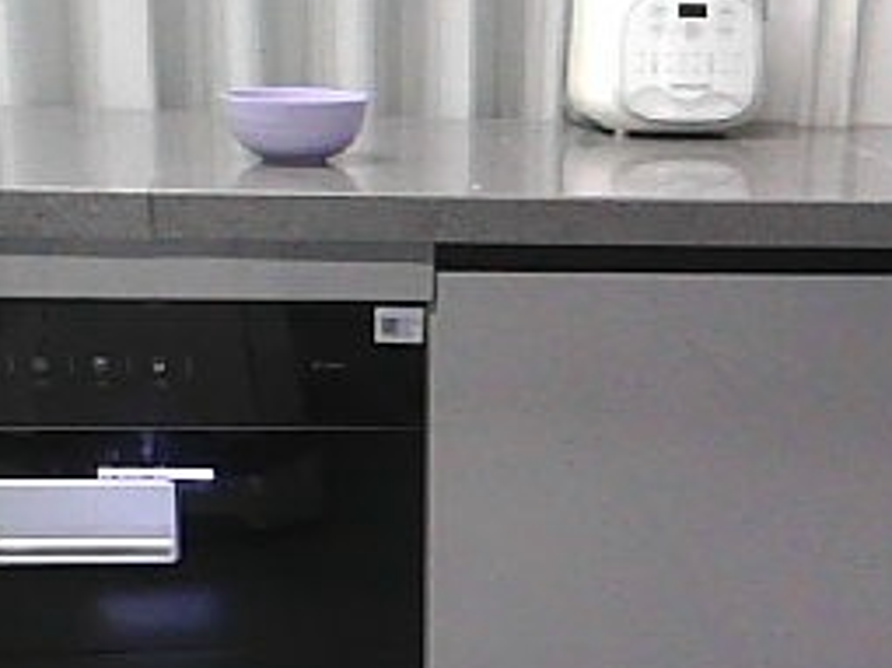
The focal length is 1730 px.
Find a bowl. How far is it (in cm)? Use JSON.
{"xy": [285, 124], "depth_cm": 152.6}
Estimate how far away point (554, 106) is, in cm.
205.1
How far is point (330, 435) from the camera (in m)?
1.49
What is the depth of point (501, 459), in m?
1.51
